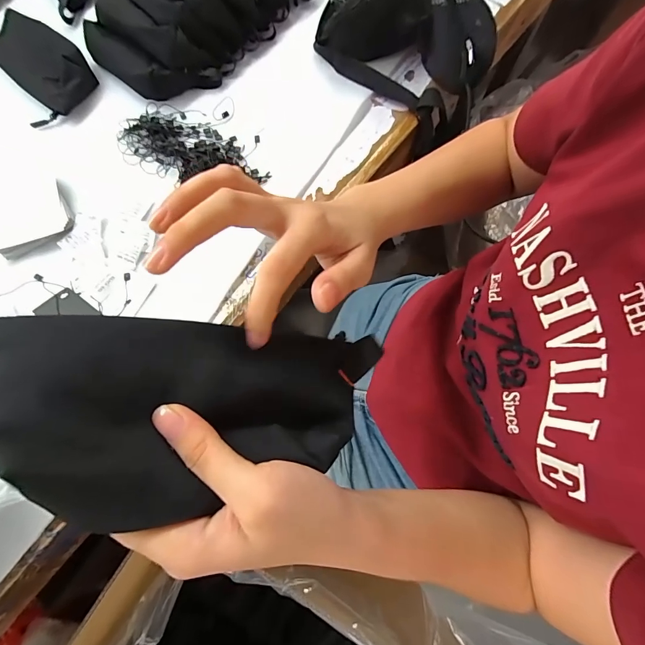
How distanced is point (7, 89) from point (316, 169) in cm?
48.9

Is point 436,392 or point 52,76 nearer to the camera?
point 436,392

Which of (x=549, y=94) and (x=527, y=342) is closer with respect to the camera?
(x=527, y=342)

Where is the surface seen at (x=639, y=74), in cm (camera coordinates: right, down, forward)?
(16.8, -13.1, 20.6)

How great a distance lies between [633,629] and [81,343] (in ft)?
0.953

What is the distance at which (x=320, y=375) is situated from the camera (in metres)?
0.214

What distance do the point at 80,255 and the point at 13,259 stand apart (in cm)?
9.2

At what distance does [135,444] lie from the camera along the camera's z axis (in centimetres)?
14.4

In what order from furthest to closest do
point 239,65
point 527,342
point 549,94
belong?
point 239,65, point 549,94, point 527,342

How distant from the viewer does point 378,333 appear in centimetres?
47.3

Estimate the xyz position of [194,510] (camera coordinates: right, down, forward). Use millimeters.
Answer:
(-56, 82, 147)

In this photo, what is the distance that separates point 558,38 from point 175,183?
76.92 inches

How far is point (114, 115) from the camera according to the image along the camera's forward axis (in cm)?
51.4

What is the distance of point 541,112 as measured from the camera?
0.293 metres

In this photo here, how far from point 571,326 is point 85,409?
256 millimetres

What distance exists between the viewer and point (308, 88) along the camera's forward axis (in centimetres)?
55.4

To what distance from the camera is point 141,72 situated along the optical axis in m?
0.499

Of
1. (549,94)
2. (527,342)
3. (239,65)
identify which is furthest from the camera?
(239,65)

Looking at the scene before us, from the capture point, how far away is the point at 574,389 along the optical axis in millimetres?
202

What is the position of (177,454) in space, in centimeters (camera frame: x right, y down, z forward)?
(-6.5, 6.0, 15.4)

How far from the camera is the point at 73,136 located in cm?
50.9

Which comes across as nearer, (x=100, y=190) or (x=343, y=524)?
(x=343, y=524)

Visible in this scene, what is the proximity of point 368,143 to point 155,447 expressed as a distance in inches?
19.53
